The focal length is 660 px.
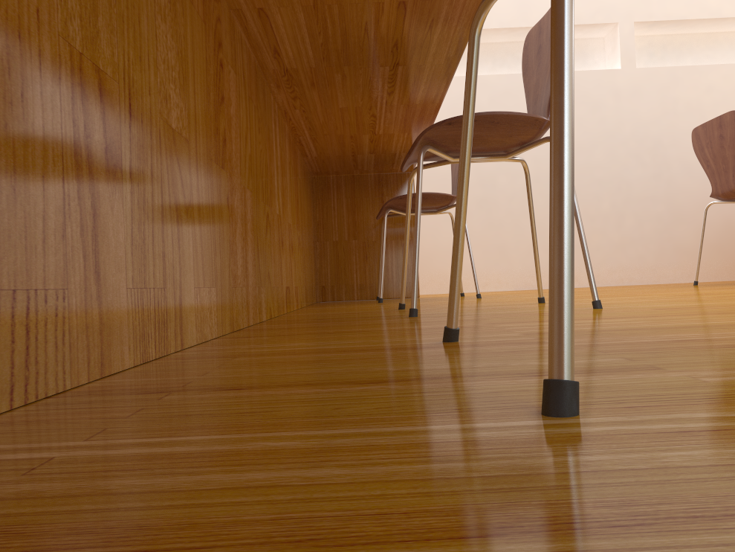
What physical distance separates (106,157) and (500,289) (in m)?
3.25

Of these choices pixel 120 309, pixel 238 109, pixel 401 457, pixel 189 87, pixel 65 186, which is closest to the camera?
pixel 401 457

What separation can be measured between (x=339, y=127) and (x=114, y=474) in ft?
6.15

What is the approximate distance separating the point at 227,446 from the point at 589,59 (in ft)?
13.5

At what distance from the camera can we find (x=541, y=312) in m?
1.23

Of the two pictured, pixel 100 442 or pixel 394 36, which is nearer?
pixel 100 442

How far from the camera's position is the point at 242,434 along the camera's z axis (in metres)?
0.30

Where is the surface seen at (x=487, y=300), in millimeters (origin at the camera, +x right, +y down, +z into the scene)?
(391, 79, 2145)

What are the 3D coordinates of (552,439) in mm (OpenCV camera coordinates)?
(75, 66, 267)

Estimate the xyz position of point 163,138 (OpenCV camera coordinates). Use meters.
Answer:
(-0.22, -0.15, 0.73)

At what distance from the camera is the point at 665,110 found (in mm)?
3680

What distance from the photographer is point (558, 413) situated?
12.1 inches

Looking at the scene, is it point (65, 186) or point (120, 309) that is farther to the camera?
point (120, 309)

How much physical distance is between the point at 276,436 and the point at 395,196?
2646 millimetres

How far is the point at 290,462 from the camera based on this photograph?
25cm

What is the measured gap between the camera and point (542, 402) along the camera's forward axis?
0.32 metres

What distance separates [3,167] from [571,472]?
36 cm

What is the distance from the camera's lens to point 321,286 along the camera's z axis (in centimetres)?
289

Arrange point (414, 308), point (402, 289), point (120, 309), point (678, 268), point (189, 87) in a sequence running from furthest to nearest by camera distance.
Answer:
point (678, 268)
point (402, 289)
point (414, 308)
point (189, 87)
point (120, 309)

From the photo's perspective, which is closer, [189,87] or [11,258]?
[11,258]

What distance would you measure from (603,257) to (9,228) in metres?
3.61

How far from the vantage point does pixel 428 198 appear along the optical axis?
2436 millimetres

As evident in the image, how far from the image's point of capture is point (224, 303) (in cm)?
100
